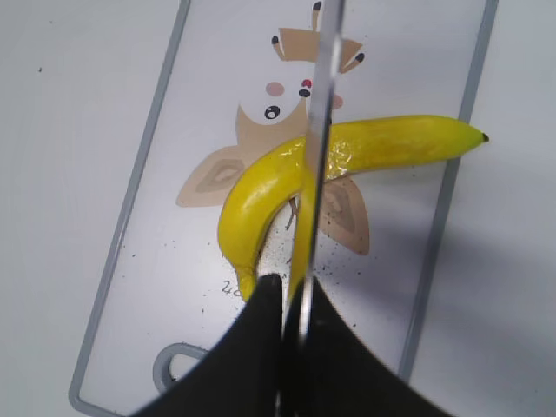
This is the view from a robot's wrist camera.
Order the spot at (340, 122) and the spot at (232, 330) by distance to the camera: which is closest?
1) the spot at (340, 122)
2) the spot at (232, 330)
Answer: 2
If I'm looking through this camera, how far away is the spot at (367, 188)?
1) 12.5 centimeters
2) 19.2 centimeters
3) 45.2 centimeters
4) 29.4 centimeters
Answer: 4
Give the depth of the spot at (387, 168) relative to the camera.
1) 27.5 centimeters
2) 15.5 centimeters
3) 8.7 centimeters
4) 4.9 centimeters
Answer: 1
